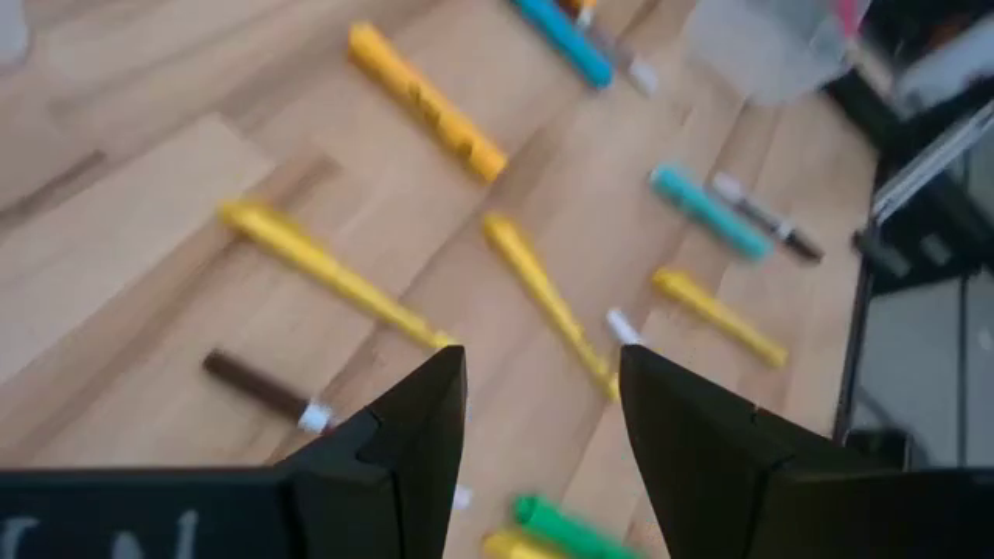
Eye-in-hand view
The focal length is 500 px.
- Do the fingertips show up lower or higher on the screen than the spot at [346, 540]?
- Higher.
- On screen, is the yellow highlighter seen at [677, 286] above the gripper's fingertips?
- Yes.
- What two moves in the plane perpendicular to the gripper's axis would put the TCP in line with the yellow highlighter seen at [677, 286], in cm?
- Right 11.5 cm, down 6.9 cm.
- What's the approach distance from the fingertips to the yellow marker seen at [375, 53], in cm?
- Approximately 22.8 cm.
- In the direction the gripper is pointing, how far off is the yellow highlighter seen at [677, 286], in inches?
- Approximately 9.5 in.
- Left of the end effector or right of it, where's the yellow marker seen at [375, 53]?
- Left.
